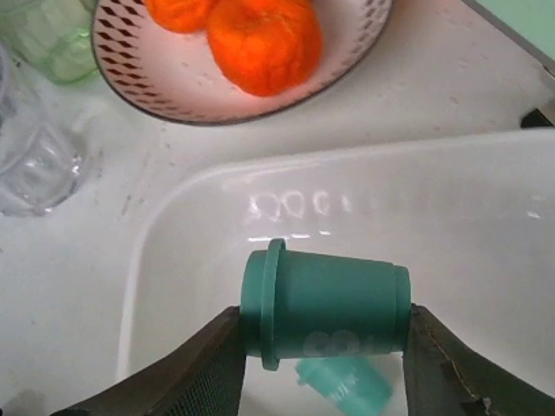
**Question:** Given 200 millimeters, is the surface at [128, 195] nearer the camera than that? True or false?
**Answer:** false

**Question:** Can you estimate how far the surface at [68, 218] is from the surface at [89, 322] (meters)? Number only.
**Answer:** 0.076

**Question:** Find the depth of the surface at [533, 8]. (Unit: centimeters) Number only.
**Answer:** 27.8

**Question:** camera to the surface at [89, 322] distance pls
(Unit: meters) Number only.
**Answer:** 0.321

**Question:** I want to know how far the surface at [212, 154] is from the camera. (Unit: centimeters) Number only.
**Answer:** 35.9

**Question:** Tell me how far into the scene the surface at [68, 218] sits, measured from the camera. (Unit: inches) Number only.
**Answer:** 14.2

